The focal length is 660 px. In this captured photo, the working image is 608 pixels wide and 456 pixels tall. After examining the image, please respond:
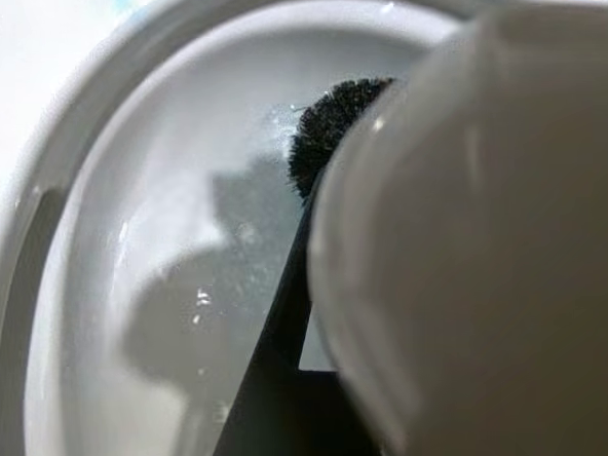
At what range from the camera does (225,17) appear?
0.298 m

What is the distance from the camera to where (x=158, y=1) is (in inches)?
9.84

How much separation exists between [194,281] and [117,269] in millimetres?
53

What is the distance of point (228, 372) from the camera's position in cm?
40.7

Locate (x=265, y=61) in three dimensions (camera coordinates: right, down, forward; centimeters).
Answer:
(-1.9, -8.5, 33.8)

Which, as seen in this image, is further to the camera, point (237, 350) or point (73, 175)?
point (237, 350)

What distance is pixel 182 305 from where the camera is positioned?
0.392m

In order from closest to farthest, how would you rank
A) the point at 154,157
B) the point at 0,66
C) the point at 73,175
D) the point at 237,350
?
the point at 0,66 < the point at 73,175 < the point at 154,157 < the point at 237,350

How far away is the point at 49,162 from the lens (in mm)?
266

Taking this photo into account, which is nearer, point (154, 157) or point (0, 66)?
point (0, 66)

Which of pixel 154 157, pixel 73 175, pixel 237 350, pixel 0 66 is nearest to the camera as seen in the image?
pixel 0 66

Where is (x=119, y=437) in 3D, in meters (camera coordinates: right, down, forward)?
(-0.097, 0.110, 0.360)

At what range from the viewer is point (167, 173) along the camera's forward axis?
359mm

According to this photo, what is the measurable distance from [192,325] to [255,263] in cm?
5.5

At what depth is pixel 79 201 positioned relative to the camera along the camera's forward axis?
0.309 m

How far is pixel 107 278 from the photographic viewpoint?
0.350 meters

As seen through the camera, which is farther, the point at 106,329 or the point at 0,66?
the point at 106,329

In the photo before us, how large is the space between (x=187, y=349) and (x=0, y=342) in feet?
0.450

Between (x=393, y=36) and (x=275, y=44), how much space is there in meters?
0.059

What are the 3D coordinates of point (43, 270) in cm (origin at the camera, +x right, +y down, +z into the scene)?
(-11.3, 1.8, 29.7)

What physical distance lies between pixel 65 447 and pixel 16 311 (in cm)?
8.3

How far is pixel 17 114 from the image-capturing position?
251 mm

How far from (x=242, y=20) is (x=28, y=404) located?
198 mm
